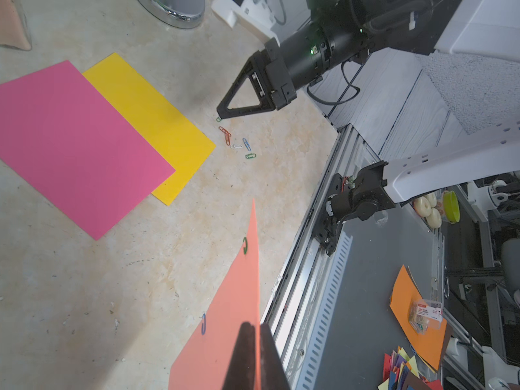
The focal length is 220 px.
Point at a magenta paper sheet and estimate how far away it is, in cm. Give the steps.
Pixel: (43, 119)
Opposite edges: (20, 175), (101, 96)
Size in the image = sqrt((101 - 20)^2 + (175 - 96)^2) = 113 px
Physical size ≈ 14.5 cm
Depth = focal length * physical size / size in the image = 220 * 14.5 / 113 = 28.2 cm
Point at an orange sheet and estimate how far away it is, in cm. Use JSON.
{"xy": [426, 343], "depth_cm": 58.3}
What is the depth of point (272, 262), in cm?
41.2
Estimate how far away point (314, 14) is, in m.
0.250
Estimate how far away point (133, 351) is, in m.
0.273
